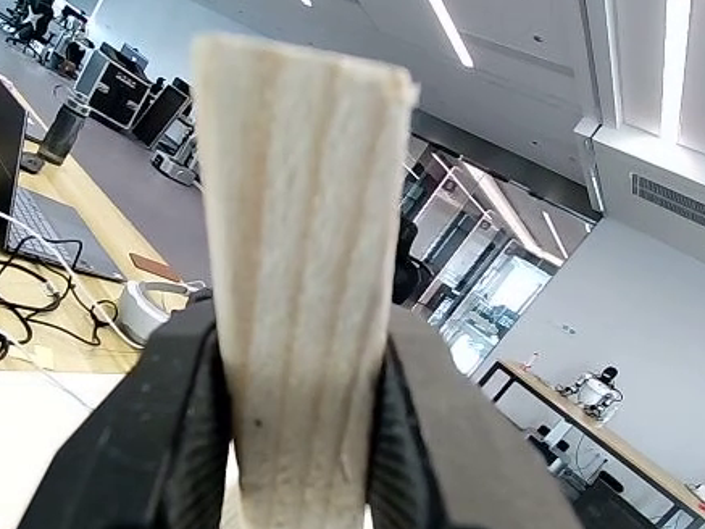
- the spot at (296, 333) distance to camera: 2.7 inches.
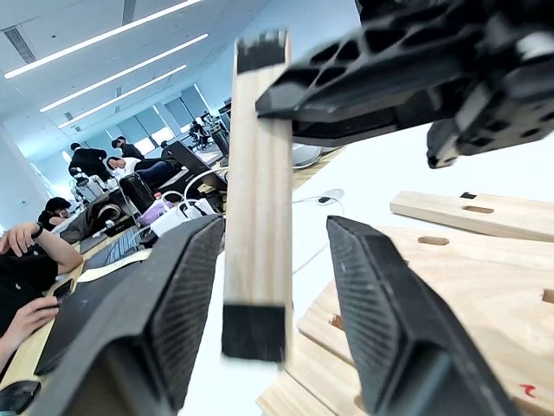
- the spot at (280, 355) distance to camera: 3.7 inches.
